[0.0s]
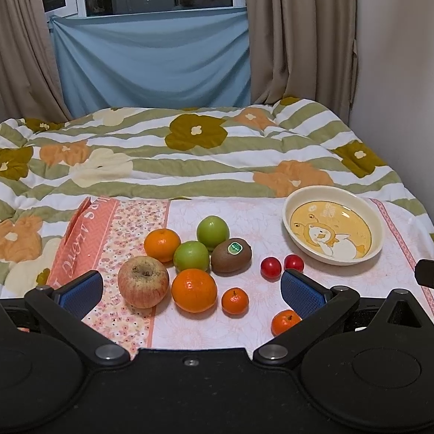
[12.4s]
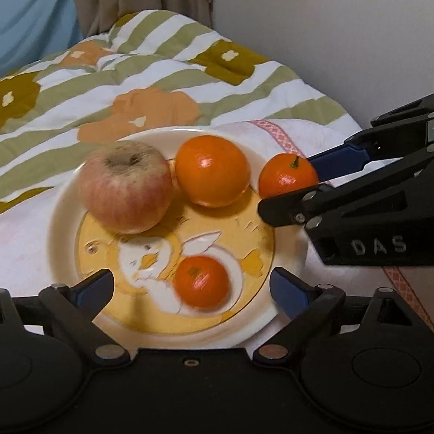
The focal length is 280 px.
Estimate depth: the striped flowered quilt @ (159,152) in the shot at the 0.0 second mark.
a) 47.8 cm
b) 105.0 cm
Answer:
b
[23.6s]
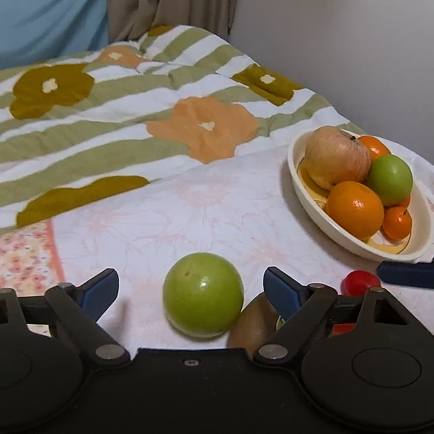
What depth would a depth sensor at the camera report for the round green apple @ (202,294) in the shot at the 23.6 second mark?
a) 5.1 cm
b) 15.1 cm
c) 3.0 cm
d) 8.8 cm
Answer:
b
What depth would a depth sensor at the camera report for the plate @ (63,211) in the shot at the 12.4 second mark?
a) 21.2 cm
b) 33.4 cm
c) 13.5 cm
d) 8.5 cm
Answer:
a
